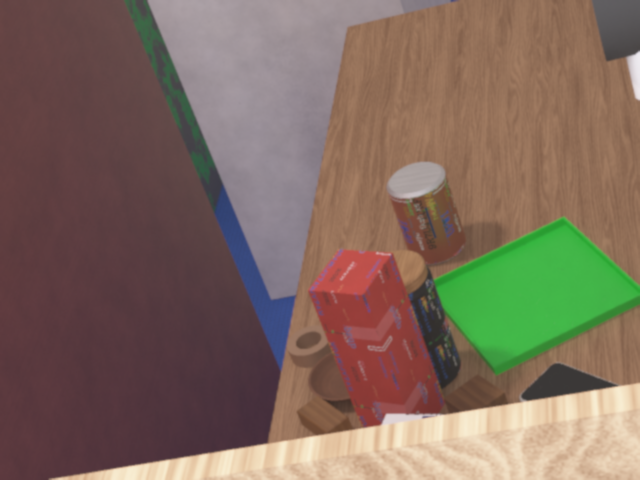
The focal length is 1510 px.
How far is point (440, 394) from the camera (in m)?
1.640
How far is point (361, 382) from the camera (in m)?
1.586
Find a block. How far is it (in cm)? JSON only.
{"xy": [323, 418], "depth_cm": 165.7}
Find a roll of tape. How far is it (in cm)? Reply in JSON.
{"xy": [305, 341], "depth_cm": 180.8}
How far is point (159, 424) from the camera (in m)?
2.320
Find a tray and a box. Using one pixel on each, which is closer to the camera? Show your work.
Tray: pixel (534, 294), depth ≈ 175.3 cm
Box: pixel (375, 336), depth ≈ 152.8 cm
Comparison: 152.8 < 175.3
Closer: box
